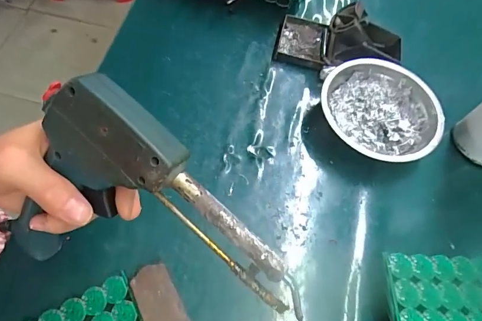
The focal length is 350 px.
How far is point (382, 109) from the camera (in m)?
0.376
